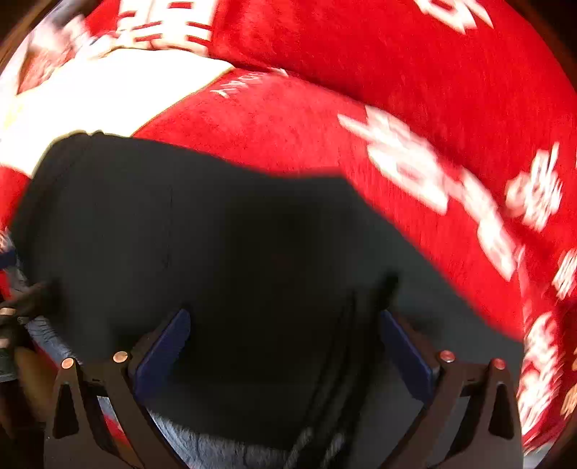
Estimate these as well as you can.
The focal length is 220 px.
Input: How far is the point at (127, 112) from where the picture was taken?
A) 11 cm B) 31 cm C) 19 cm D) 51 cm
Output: C)
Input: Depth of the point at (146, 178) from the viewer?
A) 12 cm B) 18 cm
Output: A)
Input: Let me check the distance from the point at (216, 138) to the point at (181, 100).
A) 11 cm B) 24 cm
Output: A)
